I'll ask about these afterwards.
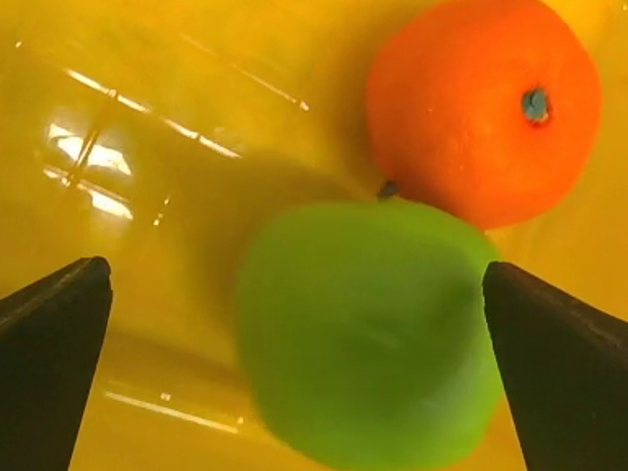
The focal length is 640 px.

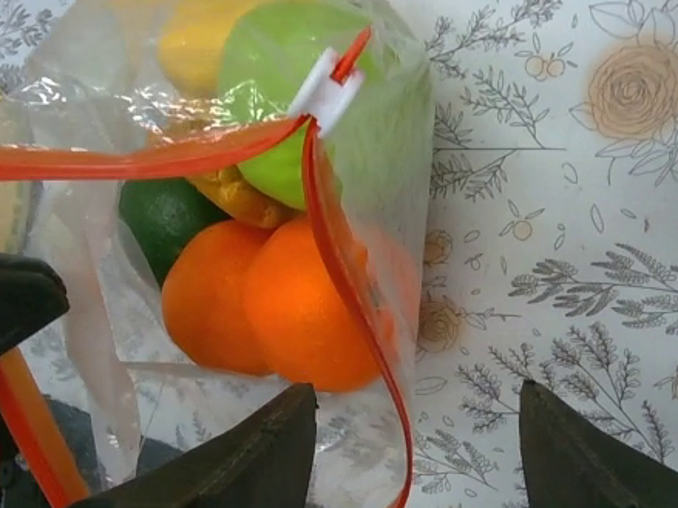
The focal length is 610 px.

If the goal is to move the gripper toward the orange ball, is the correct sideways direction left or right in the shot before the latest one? right
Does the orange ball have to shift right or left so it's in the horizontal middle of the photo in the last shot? right
